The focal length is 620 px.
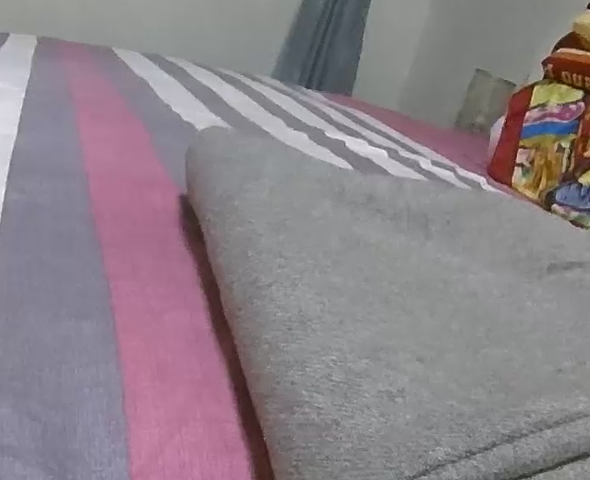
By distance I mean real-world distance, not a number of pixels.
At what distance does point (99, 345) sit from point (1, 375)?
3.9 centimetres

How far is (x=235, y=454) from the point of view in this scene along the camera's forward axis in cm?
17.1

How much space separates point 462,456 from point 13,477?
112 millimetres

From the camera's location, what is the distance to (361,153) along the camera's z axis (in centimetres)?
68.0

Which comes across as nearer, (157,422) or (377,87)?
(157,422)

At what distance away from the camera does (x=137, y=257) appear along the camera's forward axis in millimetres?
276

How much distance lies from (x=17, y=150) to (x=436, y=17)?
2097 millimetres

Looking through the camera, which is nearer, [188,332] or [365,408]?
[365,408]

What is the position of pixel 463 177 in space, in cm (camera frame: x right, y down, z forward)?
(22.5, -9.1, 80.9)

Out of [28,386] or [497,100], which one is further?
[497,100]

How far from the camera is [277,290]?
200mm

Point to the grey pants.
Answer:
(432, 347)

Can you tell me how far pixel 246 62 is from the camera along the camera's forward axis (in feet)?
6.743

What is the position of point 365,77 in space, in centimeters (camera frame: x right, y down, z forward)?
(26.5, -61.2, 223.6)

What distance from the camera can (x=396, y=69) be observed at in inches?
89.41

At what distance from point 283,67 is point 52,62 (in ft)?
4.382

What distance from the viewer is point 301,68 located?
204.4cm

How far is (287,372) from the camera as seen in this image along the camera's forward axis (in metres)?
0.168
